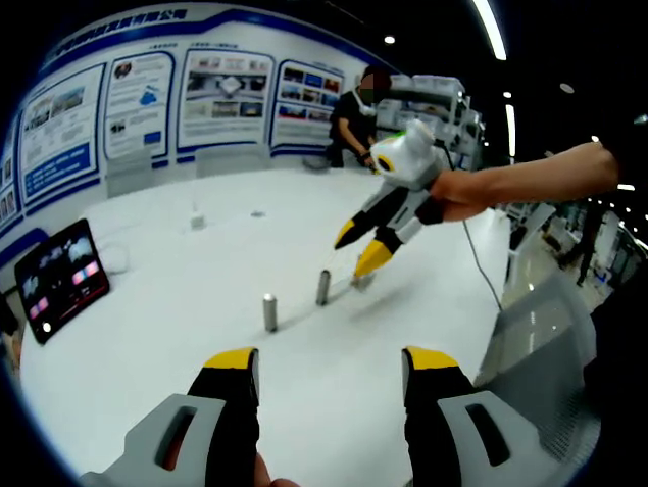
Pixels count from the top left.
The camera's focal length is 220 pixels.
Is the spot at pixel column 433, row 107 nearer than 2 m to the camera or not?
No.
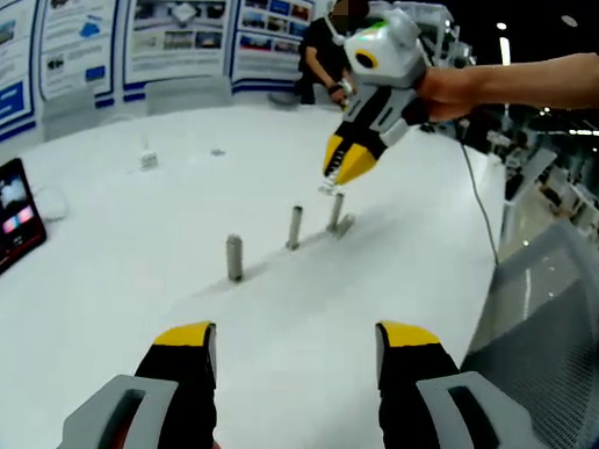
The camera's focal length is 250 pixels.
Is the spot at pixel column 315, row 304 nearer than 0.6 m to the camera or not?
Yes.
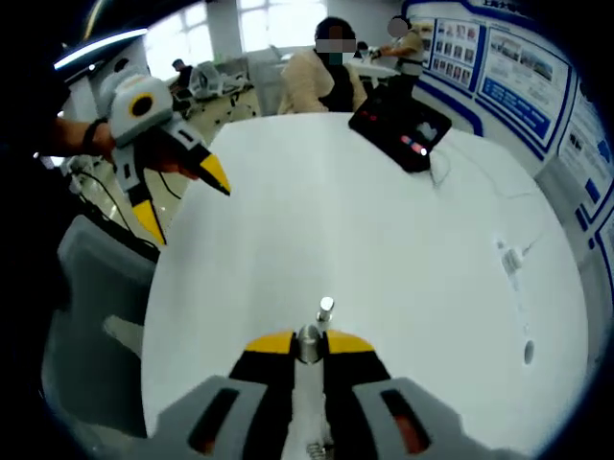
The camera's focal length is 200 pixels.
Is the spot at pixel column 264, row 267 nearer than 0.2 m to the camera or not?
No.
